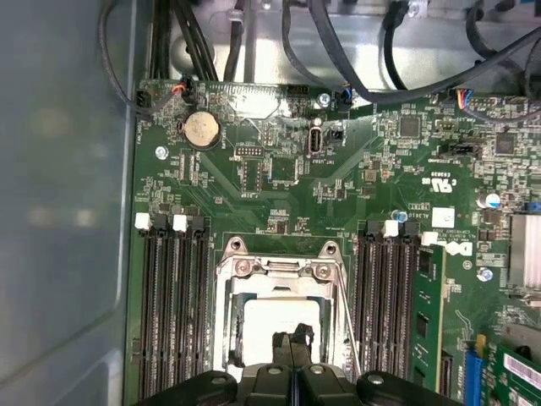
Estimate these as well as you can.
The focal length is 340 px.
The distance separating the cpu @ (266, 325) and pixel (176, 262) is roughly 0.063 m.
The distance separating pixel (95, 58) and pixel (256, 205) is roughly 0.109 m.
The distance separating pixel (510, 220) and pixel (523, 236) is roughly 0.012 m.
The distance separating pixel (384, 68) and pixel (384, 24) is roughly 0.027 m.
Measured from the camera, the cpu @ (266, 325) is 0.189 m away.
